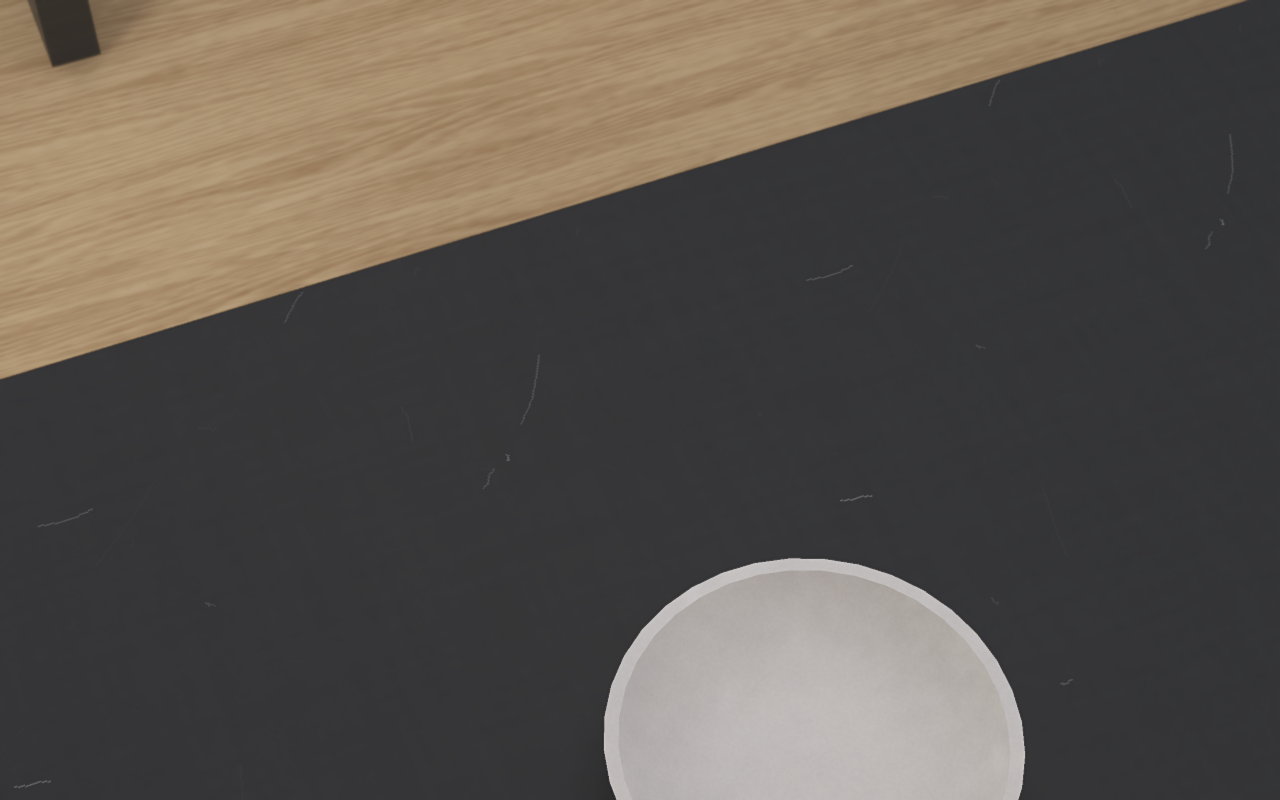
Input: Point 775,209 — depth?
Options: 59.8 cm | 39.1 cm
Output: 59.8 cm
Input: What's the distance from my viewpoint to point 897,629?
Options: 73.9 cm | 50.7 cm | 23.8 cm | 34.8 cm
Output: 50.7 cm
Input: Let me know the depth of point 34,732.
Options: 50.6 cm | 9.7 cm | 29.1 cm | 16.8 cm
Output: 50.6 cm
